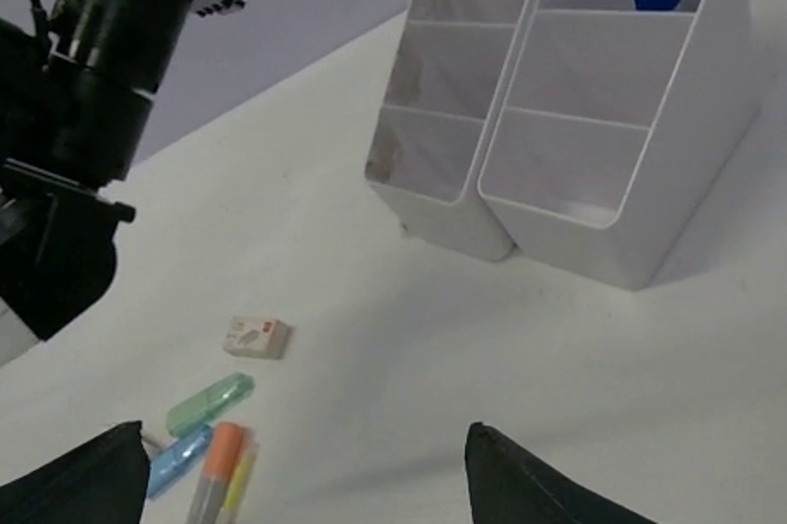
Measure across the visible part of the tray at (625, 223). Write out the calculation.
Physical span ≈ 13.6 cm
Edge pixels: (517, 63), (740, 136)
Span in the image = √((740 − 517)² + (136 − 63)²) = 235 px
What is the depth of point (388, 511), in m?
0.429
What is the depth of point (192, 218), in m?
0.706
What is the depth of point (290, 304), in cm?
56.3
